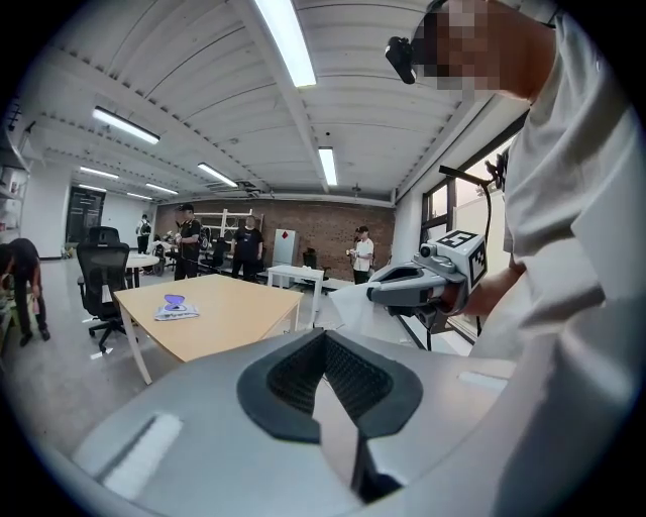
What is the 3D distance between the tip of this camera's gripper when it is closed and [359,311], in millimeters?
100

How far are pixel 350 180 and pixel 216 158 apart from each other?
125.45 inches

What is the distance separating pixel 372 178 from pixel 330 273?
2.833m

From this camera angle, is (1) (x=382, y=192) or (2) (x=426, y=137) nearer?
(2) (x=426, y=137)

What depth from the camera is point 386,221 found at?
425.8 centimetres

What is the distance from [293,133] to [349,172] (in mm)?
1601

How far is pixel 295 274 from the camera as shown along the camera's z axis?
232.8 centimetres

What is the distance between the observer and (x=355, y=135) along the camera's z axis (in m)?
1.983

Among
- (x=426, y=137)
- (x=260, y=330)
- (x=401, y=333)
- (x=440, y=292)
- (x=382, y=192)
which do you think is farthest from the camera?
(x=382, y=192)

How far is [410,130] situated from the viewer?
1.613 m

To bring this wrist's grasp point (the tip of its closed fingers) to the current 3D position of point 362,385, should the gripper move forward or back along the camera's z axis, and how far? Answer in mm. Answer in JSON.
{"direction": "back", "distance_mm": 48}

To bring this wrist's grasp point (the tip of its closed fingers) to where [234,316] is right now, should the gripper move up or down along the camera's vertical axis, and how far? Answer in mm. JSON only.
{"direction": "down", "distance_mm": 276}

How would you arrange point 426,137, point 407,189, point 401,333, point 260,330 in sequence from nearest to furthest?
point 260,330 → point 426,137 → point 401,333 → point 407,189

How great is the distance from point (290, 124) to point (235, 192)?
3622 millimetres

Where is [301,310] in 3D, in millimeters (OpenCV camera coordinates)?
(-378, 1021, 2880)

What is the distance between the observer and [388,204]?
154.96 inches

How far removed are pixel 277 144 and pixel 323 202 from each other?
2.308 meters

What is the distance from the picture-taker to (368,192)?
4.255 meters

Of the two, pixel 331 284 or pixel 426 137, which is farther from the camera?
pixel 331 284

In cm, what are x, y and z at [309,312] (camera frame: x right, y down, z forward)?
(-21.8, 104.7, 284.3)

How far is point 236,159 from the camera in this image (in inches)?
113.93

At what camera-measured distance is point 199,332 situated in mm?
545

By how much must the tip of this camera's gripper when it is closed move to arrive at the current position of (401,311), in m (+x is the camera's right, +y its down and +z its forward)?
(0.127, 0.036, 0.122)

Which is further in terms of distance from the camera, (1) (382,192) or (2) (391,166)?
(1) (382,192)

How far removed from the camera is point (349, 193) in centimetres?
434.5

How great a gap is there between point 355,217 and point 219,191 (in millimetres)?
4640

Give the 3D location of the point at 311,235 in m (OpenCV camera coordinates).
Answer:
(-0.282, -0.683, 4.584)
